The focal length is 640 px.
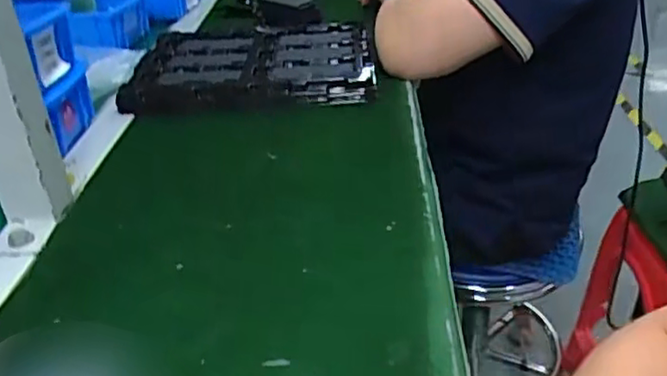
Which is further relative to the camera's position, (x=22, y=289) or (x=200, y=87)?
(x=200, y=87)

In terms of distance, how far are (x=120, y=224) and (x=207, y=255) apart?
8.6cm

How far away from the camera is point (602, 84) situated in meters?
0.813

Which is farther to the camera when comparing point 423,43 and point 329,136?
point 423,43

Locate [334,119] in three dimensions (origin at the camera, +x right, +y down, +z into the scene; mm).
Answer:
(1, -69, 642)

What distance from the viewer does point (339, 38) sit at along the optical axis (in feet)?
2.570

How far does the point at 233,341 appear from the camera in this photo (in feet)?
1.261

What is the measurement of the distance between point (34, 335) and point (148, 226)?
0.124m

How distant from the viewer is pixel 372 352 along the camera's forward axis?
372 mm

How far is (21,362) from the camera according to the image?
1.198ft

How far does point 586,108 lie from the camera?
0.822 m

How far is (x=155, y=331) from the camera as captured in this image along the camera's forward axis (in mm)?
393

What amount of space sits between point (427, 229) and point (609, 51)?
1.499 feet

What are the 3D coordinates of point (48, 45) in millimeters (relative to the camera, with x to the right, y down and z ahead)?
(-258, -129, 578)

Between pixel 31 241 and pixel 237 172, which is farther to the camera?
pixel 237 172

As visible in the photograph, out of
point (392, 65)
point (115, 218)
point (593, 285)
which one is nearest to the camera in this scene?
point (115, 218)

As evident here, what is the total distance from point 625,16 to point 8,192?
691 millimetres

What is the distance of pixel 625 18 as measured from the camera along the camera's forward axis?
0.764 metres

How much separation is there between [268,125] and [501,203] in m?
0.387

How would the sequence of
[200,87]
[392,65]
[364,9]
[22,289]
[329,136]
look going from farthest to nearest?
[364,9]
[392,65]
[200,87]
[329,136]
[22,289]

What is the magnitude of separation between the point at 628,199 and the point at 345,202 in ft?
2.291

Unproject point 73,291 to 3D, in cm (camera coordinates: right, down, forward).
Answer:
(-17.6, 7.0, 43.2)

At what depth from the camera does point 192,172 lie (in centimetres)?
55.0
